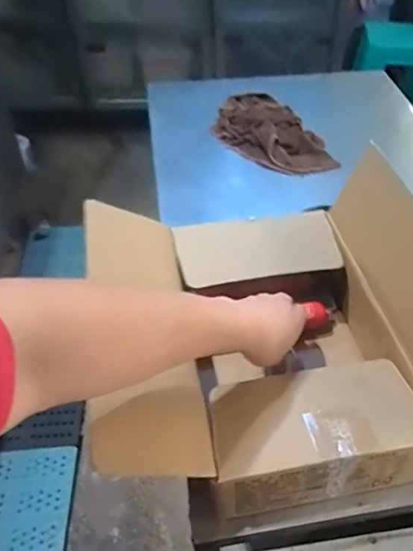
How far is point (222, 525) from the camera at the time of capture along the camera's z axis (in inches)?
17.76

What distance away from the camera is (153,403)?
0.423 metres

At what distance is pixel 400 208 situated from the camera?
52.0 cm

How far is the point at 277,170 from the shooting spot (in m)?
0.887

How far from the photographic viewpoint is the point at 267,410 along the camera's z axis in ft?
1.491

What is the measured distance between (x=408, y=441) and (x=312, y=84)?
0.922 meters

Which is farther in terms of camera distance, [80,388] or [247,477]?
[247,477]

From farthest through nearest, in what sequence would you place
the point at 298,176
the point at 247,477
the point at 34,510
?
the point at 34,510 → the point at 298,176 → the point at 247,477

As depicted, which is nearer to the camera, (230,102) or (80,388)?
(80,388)

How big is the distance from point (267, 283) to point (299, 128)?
18.12 inches

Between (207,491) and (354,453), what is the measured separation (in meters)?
0.148

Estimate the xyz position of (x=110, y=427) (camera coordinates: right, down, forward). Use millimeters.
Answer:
(-74, 119, 388)

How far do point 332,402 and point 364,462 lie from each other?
2.50 inches

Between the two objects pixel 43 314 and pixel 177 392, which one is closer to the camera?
pixel 43 314

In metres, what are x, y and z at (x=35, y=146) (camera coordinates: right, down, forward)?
(-0.707, -0.530, 2.279)

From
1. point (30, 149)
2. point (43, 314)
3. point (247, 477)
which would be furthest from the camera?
point (30, 149)

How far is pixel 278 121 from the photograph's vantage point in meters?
0.943

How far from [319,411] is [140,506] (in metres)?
0.887

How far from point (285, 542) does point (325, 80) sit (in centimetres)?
98.3

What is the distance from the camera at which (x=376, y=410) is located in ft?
1.458

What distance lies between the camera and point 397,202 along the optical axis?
1.711 feet

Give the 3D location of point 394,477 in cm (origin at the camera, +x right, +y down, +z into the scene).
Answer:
(18.1, 19.5, 44.8)

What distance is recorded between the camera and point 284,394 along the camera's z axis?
0.468 meters
